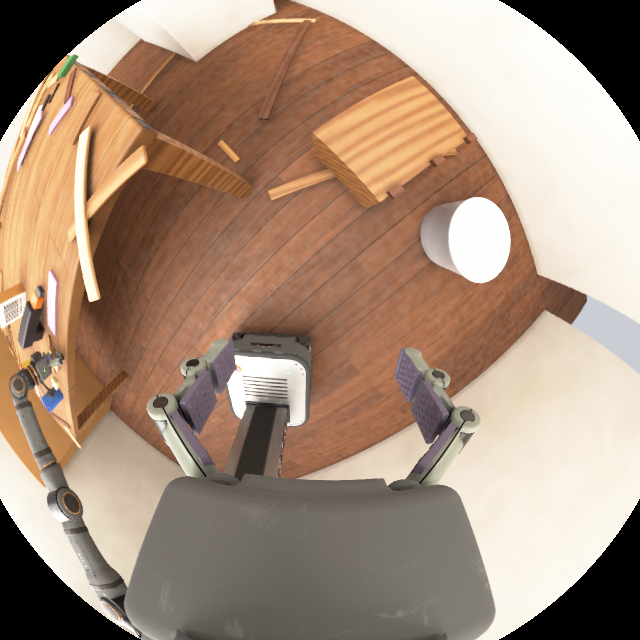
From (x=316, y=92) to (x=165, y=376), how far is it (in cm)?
192.2

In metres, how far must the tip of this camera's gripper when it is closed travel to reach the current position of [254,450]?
0.817

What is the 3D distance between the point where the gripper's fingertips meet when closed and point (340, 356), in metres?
1.057

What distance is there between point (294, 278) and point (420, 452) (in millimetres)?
1344

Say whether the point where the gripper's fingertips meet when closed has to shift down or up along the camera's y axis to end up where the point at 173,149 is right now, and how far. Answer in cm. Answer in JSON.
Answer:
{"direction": "up", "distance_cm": 37.8}

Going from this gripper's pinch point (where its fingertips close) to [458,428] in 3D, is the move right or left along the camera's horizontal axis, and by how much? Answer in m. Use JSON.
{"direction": "right", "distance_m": 0.060}

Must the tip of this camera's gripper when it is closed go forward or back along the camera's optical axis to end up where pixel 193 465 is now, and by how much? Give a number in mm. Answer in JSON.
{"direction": "back", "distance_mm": 83}

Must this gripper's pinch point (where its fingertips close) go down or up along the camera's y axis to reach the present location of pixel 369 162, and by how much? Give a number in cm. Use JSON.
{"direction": "up", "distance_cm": 54.5}

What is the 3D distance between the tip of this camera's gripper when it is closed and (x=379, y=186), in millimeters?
702

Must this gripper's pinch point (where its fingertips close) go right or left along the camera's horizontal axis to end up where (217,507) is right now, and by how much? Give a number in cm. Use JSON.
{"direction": "left", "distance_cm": 2.0}

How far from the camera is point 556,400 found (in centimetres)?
66.3

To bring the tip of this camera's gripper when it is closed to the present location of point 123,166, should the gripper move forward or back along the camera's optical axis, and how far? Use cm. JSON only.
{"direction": "forward", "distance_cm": 3.5}

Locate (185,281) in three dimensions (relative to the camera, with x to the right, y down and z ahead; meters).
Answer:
(-0.711, -0.203, 1.007)

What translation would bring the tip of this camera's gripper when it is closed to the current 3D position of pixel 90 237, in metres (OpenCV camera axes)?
(-0.428, -0.180, 0.093)

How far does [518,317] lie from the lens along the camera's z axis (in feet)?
3.548

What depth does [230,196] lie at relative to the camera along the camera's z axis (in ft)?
2.795

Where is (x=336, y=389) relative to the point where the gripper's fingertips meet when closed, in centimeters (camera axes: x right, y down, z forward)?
(10.0, 38.8, 112.8)

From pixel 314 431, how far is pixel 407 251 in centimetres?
128.8

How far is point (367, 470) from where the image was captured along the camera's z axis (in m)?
1.353

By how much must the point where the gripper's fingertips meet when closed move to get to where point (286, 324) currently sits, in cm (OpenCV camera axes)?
(-16.6, -0.2, 96.4)
